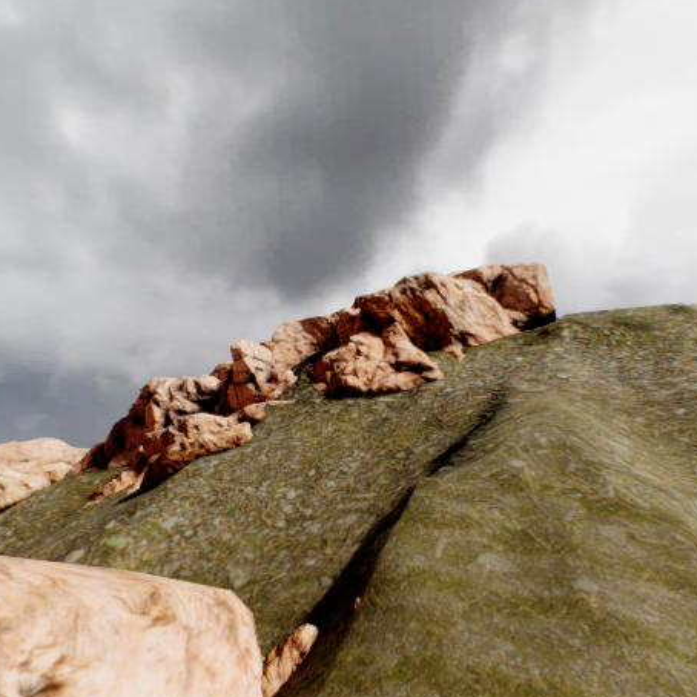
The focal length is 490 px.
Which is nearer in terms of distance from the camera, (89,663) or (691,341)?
(89,663)

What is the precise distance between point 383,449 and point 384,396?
12700 mm

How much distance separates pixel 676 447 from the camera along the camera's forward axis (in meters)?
28.6

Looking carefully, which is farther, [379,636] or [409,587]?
[409,587]

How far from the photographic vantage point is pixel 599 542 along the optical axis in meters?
16.2

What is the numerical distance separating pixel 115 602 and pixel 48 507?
52609 mm

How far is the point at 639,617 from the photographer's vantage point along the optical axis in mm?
12693

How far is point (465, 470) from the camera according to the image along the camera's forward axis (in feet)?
71.9

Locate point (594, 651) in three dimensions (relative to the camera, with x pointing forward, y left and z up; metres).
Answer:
(11.36, -5.90, -7.33)

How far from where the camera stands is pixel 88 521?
40751 mm

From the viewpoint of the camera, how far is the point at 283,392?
5836 cm

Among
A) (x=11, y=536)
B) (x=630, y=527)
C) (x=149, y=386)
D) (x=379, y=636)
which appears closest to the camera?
(x=379, y=636)

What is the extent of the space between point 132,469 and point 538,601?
51070mm

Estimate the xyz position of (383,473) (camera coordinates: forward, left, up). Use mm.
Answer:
(34031, -2387, -9019)

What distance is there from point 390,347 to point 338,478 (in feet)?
80.6

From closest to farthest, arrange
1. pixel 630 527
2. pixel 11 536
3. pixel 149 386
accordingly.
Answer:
pixel 630 527, pixel 11 536, pixel 149 386

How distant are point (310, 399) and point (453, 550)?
125 feet

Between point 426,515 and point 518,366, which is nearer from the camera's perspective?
point 426,515

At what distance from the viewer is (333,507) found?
103ft

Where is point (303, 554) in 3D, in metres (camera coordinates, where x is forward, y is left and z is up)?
(26.18, 2.55, -11.63)

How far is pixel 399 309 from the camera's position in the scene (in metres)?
61.3

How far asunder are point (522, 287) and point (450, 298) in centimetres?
1091

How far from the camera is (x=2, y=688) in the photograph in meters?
8.03
